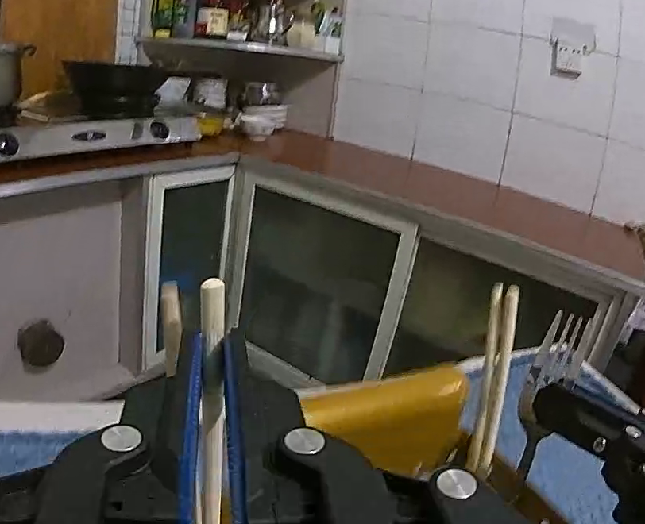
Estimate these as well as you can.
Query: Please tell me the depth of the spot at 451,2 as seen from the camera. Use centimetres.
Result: The spot at 451,2 sits about 145.3 centimetres away.
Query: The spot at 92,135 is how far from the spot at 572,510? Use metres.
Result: ~1.107 metres
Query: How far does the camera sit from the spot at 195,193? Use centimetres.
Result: Estimated at 125.7 centimetres.
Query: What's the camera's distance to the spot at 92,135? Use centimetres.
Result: 99.9 centimetres.
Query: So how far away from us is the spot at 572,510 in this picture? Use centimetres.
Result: The depth is 33.9 centimetres.
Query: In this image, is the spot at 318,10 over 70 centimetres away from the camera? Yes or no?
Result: yes
